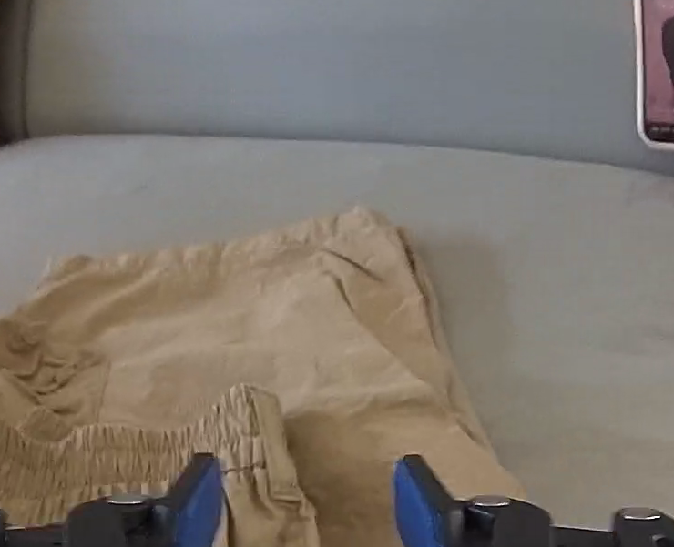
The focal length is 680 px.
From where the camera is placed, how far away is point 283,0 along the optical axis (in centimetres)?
63.8

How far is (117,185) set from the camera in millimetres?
598

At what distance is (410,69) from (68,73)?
0.464m

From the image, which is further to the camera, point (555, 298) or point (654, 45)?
point (654, 45)

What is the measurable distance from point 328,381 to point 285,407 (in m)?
0.022

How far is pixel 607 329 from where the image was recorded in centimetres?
35.5

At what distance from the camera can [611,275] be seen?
39.4 centimetres

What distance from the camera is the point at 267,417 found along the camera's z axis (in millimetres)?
245

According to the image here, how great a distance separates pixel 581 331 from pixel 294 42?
1.387ft

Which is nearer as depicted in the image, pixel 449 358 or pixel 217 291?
pixel 449 358

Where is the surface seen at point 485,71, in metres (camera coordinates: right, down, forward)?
(0.127, -0.175, 0.558)

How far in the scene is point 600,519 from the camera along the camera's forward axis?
25.6 cm

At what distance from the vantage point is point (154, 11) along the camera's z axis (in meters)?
0.717

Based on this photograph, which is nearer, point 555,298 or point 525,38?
point 555,298

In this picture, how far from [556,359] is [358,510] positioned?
0.159m

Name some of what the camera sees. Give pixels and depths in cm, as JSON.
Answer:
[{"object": "shorts", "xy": [229, 309], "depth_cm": 37.5}, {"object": "grey bed", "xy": [576, 290], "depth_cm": 38.6}]

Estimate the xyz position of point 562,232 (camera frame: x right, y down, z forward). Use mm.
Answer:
(150, -29, 437)

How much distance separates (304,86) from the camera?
645 mm
